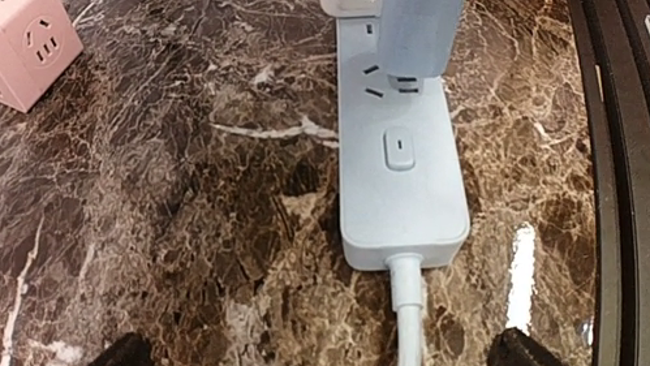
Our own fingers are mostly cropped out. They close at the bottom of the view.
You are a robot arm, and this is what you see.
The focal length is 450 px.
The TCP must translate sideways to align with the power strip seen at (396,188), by 1.0 inches right.
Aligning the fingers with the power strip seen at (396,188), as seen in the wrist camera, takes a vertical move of 0.2 inches up.
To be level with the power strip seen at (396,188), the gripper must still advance 2.6 inches.
